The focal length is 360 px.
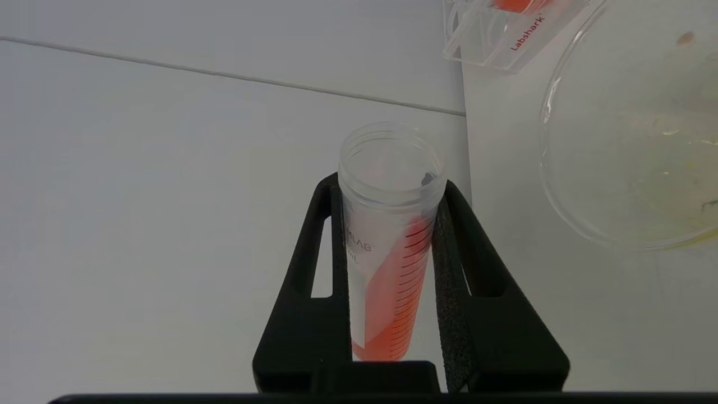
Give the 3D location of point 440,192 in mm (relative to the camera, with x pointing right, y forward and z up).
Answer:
(26, 110, 2)

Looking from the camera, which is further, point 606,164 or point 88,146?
point 88,146

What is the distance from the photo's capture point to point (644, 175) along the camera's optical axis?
21.0 cm

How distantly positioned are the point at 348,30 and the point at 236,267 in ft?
1.032

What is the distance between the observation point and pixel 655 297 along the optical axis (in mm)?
203

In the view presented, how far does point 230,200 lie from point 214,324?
11.7 cm

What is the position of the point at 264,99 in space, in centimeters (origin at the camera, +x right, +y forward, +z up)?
(-10.1, 40.1, 11.1)

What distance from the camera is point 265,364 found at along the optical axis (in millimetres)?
65

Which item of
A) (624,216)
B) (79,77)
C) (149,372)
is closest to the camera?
(624,216)

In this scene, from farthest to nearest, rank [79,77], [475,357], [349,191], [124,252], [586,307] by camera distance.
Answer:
[79,77], [124,252], [586,307], [349,191], [475,357]

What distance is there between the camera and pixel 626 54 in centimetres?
23.4

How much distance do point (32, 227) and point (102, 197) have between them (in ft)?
0.201

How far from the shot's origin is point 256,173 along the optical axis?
0.373 metres

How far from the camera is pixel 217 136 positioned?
1.238 ft

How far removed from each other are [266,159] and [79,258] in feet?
0.624

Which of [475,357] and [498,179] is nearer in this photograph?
[475,357]

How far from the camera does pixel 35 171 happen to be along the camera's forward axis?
0.334m

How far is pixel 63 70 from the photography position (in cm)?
36.2

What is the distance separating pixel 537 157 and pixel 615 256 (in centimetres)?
11.5

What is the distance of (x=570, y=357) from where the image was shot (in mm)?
258

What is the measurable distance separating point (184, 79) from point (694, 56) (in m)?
0.417

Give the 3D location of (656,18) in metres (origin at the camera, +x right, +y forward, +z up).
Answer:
(0.183, 0.218, 0.110)

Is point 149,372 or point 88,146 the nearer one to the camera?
point 149,372
